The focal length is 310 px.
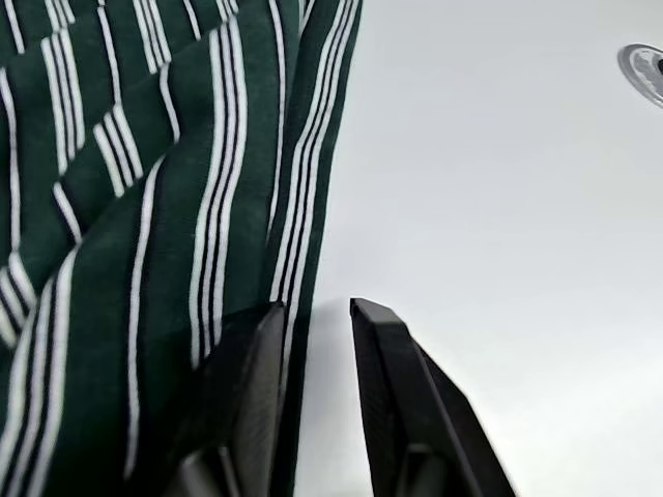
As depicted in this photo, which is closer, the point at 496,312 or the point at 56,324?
the point at 56,324

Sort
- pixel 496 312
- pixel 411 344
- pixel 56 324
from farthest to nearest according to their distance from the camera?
pixel 496 312, pixel 56 324, pixel 411 344

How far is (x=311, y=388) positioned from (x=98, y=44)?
16.4 cm

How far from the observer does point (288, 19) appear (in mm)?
142

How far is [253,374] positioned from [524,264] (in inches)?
4.83

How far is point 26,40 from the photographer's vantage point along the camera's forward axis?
0.423 ft

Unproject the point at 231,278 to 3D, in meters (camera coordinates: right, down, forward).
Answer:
(-0.032, 0.002, 0.103)

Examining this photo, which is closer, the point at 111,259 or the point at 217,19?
the point at 111,259

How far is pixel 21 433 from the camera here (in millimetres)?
91

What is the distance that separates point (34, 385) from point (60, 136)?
3.51 inches

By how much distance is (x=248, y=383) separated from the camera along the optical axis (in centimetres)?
6.3

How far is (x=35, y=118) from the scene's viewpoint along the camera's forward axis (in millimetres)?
116

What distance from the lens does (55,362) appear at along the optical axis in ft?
0.30

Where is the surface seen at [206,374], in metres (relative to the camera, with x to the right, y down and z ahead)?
(-0.024, 0.021, 0.063)

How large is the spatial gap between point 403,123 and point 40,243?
0.499ft

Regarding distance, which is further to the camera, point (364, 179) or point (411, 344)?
point (364, 179)

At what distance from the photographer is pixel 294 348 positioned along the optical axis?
10.8 centimetres

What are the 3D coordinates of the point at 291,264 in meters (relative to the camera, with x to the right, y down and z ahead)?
(-0.014, -0.002, 0.117)

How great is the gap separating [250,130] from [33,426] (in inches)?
4.70

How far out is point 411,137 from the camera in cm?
14.9

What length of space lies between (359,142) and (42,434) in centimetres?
15.4

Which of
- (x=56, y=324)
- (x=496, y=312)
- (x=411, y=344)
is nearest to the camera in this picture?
(x=411, y=344)

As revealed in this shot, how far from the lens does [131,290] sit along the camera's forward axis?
9.4 cm
